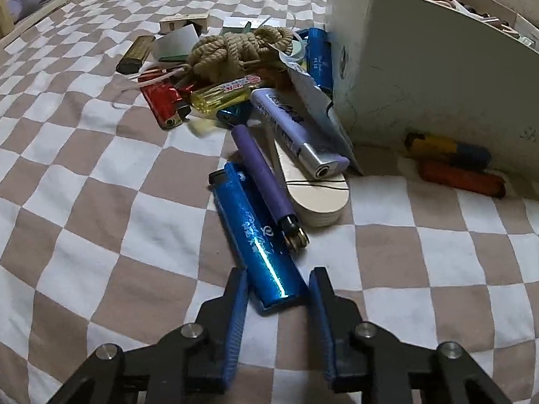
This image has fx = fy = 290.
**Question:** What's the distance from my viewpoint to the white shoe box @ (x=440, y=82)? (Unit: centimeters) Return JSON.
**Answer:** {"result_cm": 14.3}

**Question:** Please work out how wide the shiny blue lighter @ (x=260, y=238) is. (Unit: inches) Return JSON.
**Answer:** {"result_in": 0.9}

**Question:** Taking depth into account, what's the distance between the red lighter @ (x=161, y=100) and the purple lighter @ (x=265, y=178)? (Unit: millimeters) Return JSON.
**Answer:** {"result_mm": 109}

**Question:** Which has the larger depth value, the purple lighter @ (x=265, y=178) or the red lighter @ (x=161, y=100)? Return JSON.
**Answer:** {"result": "red lighter"}

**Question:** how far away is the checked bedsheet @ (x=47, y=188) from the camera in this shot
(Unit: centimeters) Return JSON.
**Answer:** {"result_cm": 13.5}

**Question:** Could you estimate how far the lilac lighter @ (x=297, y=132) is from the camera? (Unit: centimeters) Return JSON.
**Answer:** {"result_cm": 15.4}

